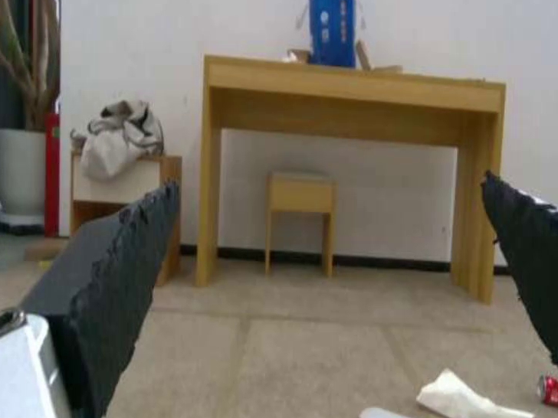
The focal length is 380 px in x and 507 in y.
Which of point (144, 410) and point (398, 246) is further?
point (398, 246)

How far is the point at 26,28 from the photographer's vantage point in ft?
8.665

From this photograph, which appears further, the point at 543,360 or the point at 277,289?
the point at 277,289

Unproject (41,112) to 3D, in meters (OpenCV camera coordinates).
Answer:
(-1.509, -0.465, 2.447)

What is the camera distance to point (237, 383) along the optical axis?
40.34 inches

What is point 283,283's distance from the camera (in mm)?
1778

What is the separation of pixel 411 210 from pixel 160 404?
5.217 feet

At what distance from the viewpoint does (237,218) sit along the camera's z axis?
2125 millimetres

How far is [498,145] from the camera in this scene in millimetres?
1593

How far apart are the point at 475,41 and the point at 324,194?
1.090m

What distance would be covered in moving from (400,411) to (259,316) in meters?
0.630

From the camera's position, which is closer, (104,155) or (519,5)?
(104,155)

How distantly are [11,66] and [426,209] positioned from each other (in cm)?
257.5

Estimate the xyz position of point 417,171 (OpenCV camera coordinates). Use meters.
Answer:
(0.787, -0.159, 2.070)

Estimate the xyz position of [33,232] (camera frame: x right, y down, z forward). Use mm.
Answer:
(-1477, 104, 2340)

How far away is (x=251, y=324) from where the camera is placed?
1.369 m

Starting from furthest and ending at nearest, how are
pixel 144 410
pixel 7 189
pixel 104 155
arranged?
1. pixel 7 189
2. pixel 104 155
3. pixel 144 410

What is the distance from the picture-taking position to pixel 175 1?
2055 mm

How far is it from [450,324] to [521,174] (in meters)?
1.057

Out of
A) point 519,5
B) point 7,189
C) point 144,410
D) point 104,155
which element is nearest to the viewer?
point 144,410

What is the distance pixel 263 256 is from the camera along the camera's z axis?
210.8cm

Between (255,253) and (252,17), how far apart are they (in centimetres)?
98.0

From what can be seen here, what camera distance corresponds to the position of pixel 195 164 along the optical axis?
2.126 meters
